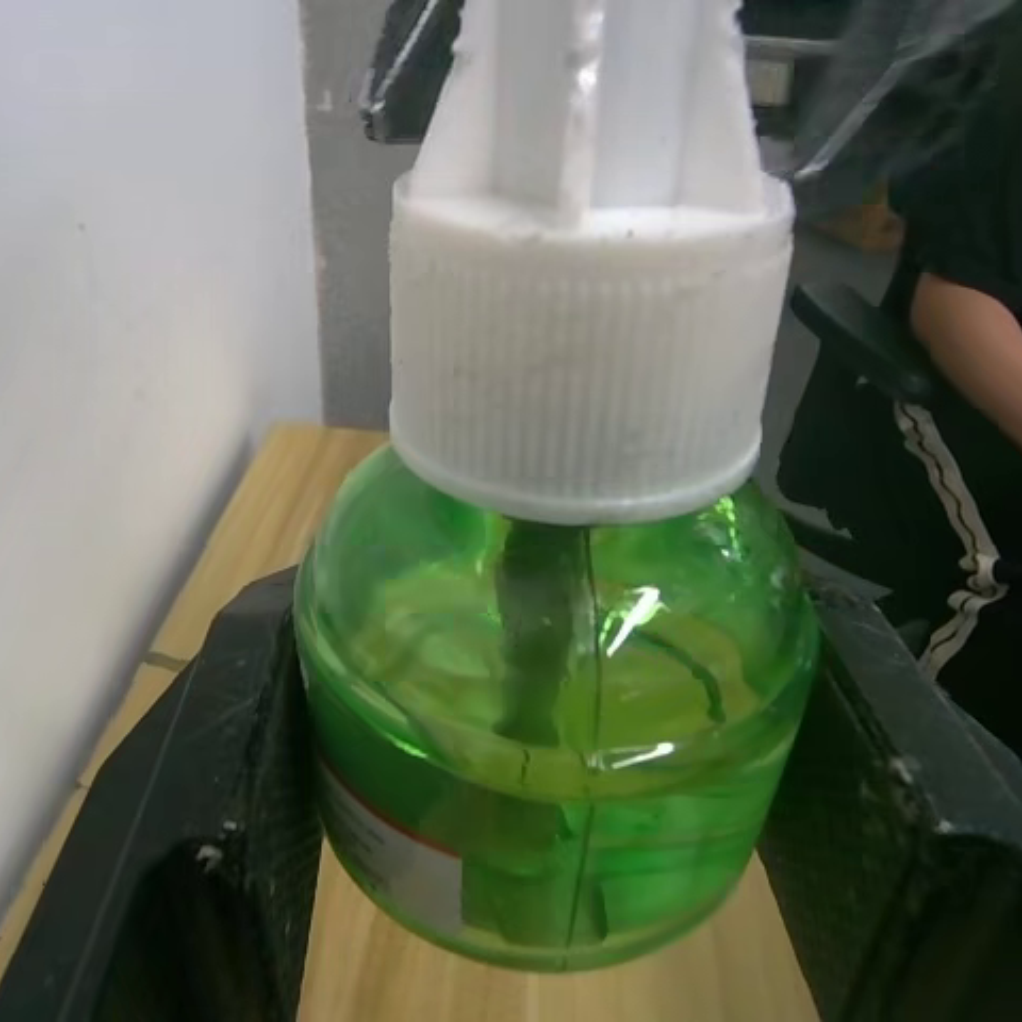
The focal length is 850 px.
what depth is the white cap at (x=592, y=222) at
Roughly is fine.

approximately 2 inches

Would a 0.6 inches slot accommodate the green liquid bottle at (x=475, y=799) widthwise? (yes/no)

no

